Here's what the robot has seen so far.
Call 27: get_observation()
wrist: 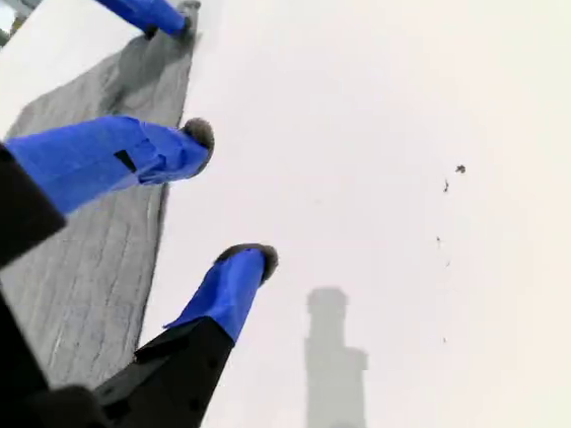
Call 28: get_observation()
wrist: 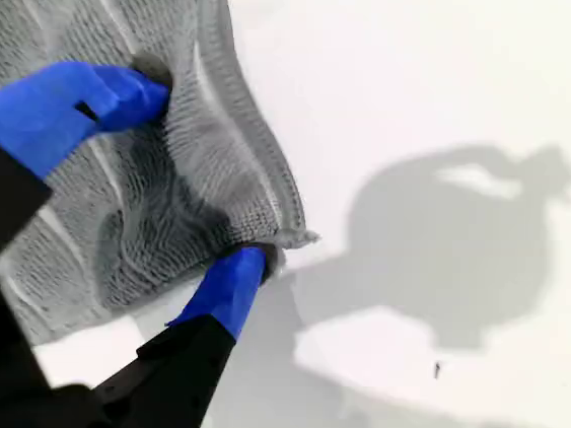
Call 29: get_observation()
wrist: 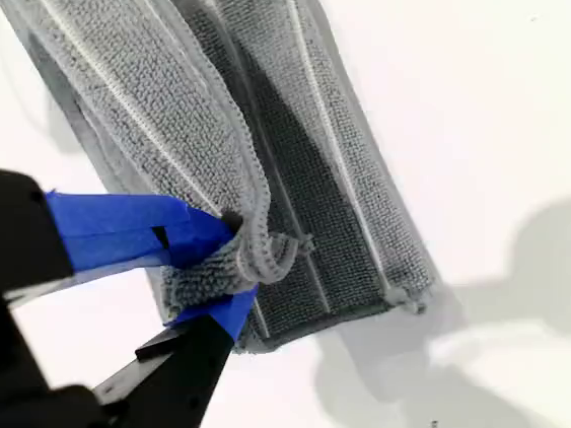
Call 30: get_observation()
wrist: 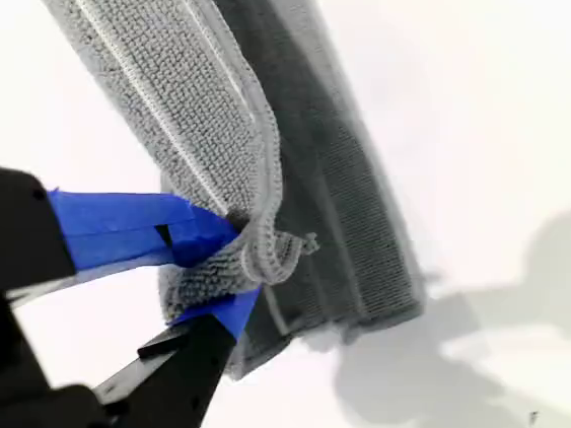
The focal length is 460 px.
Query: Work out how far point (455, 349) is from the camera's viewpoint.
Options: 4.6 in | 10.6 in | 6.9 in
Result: 6.9 in
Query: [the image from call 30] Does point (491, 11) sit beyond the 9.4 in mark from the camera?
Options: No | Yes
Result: No
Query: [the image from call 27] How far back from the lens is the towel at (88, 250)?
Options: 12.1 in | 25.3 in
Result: 12.1 in
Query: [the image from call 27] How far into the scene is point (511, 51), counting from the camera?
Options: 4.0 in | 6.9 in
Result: 6.9 in
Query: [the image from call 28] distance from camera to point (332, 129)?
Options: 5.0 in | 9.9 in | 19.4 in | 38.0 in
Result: 5.0 in
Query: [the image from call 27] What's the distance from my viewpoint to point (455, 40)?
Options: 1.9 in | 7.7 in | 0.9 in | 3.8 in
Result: 7.7 in
